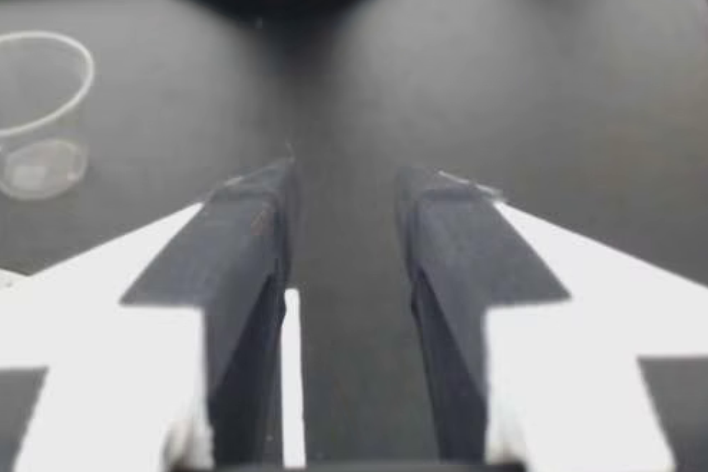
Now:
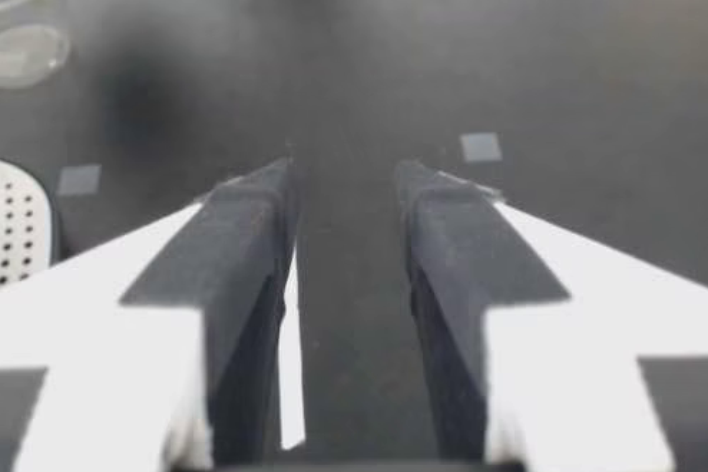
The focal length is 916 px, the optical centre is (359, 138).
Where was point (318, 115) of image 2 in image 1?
[322, 226]
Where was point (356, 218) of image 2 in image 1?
[357, 327]
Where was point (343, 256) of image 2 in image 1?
[345, 363]
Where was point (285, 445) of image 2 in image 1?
out of view
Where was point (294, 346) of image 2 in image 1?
[298, 453]
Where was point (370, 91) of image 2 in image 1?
[371, 202]
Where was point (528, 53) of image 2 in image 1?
[521, 165]
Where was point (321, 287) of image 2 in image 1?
[324, 394]
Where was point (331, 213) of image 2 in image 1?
[334, 321]
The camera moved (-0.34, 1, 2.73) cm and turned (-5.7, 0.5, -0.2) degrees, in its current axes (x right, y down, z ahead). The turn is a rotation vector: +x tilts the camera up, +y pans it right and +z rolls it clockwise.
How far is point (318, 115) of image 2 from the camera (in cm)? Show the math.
In image 1: (322, 226)
Lens distortion: small
With the camera's turn undone = (322, 226) rotated by (5.7, -0.5, 0.2) degrees = (314, 134)
Shift in y = 134 - 115 = 19 px
Pixels from centre = 134 - 138 = -4 px
Depth = (focal length * move down - pixels from centre * move ahead) / shift = (916 * 1 - (-4) * 2.73) / 19 = (916 - (-10.92)) / 19 = 926.92 / 19 = 48.8 cm
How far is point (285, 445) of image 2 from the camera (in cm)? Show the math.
In image 1: out of view, so can't triangulate
Depth by eye: about 37.4 cm
